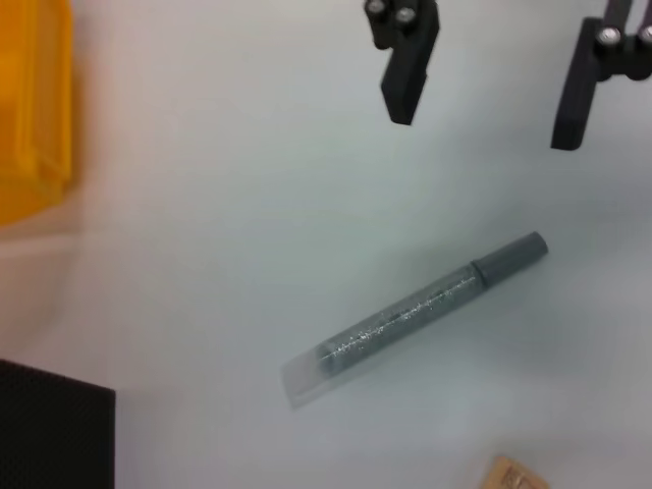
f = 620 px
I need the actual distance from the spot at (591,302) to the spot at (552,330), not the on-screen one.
I get 0.021 m.
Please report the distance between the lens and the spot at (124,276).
0.309 m or so.
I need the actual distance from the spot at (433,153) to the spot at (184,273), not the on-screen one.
My estimate is 0.137 m.
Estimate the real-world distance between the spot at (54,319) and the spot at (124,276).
Just about 0.039 m.
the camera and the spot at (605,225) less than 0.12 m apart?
nope
